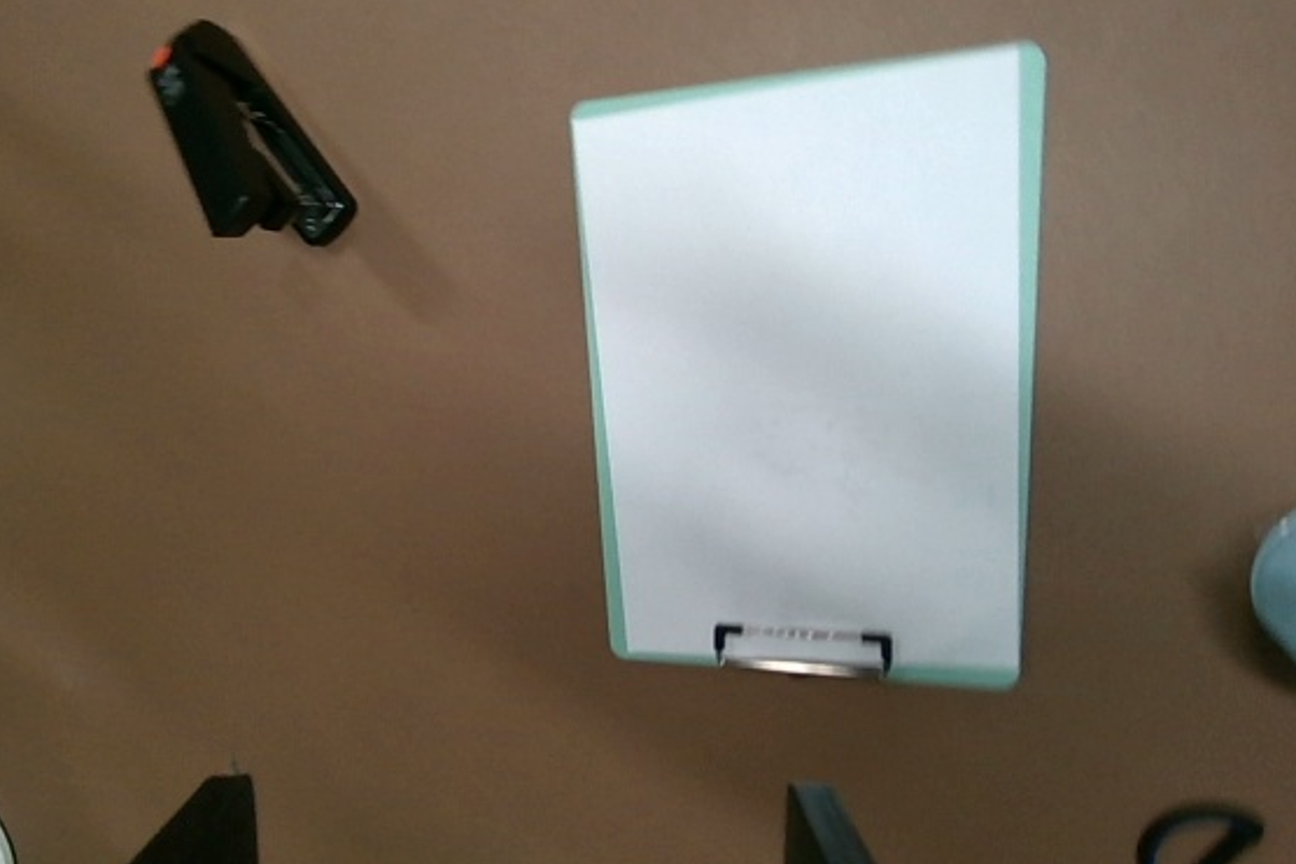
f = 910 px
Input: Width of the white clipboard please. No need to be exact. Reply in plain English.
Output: The real width of the white clipboard is roughly 9 inches.
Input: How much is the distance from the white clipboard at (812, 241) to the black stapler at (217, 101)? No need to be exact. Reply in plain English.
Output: The direct distance between the white clipboard at (812, 241) and the black stapler at (217, 101) works out to 13 inches.
